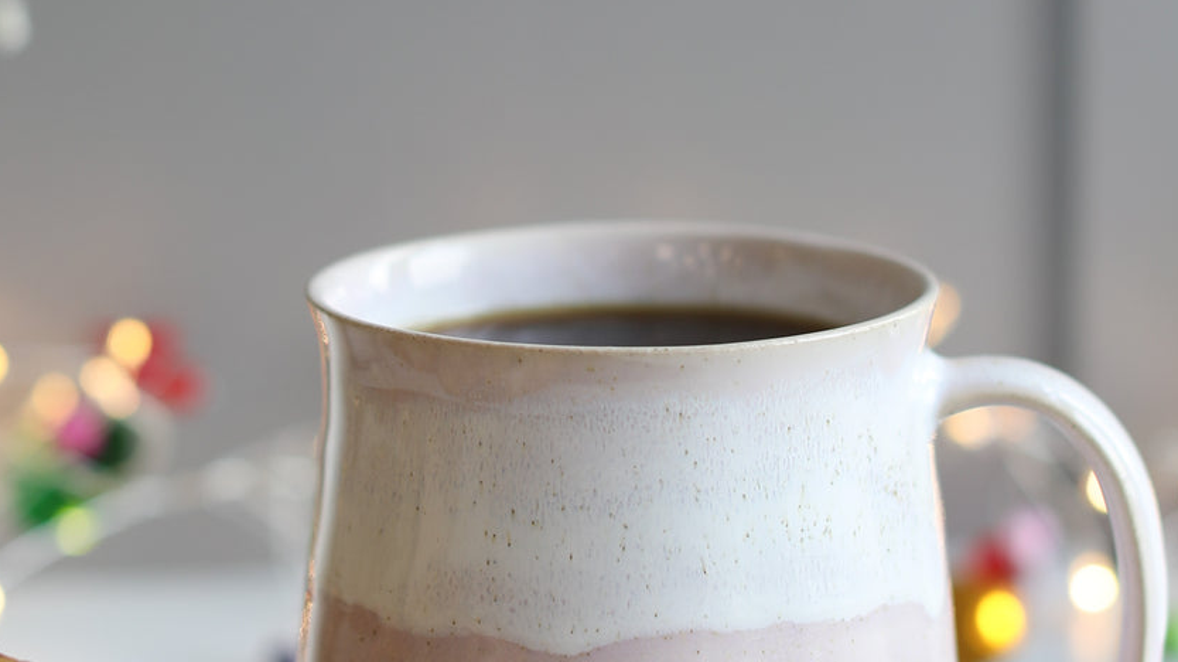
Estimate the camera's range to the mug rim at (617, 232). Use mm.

466 mm.

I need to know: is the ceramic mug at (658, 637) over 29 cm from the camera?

Yes.

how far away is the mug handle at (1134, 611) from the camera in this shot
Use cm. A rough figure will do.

43 cm.

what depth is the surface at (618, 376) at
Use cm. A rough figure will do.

40 cm.

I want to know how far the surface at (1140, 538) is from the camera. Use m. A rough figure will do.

0.42 m.

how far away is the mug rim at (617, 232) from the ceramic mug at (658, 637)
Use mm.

86 mm.

